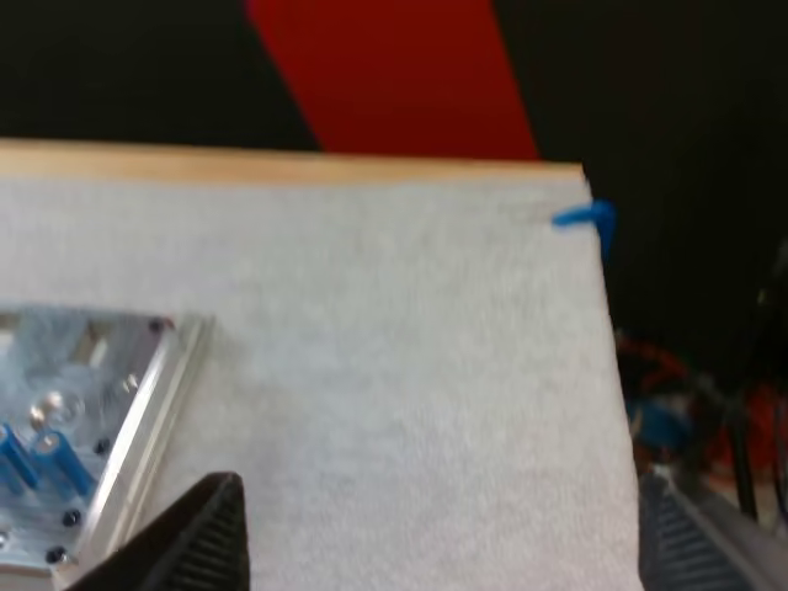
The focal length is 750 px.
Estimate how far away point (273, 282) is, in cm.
62.5
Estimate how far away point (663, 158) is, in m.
1.044
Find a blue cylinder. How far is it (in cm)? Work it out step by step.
Location: (53, 454)
Edge pixels: (39, 434), (80, 494)
Size in the image = sqrt((80 - 39)**2 + (494 - 434)**2) = 73 px
Real size ~ 4.2 cm
Depth = focal length * real size / size in the image = 750 * 4.2 / 73 = 43.2 cm
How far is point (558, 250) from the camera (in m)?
0.654
